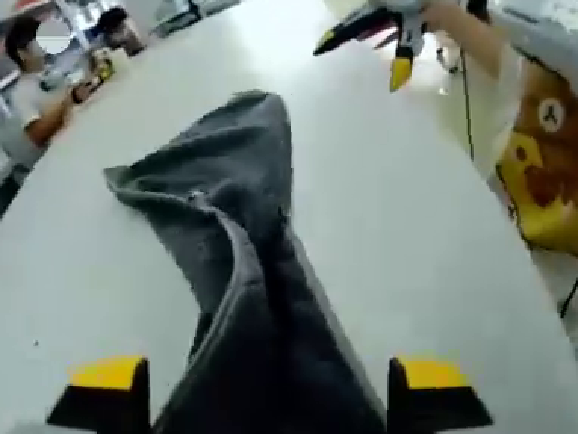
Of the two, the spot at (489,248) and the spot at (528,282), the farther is the spot at (489,248).
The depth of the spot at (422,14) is 33.9 cm.
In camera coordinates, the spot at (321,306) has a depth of 26.3 cm.
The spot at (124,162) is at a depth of 60.3 cm.
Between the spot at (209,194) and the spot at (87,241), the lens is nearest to the spot at (209,194).
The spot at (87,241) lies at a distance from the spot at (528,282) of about 59.2 cm.
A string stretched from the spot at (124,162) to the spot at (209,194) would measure 34.5 cm.
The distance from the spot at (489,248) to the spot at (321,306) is 15.7 cm.
